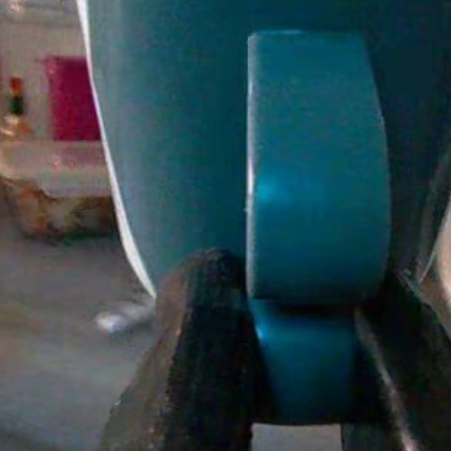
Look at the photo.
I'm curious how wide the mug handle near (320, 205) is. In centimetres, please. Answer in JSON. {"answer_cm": 1.6}
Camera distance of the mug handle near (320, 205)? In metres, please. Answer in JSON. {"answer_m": 0.065}
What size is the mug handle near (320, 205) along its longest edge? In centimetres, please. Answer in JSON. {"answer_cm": 5.1}
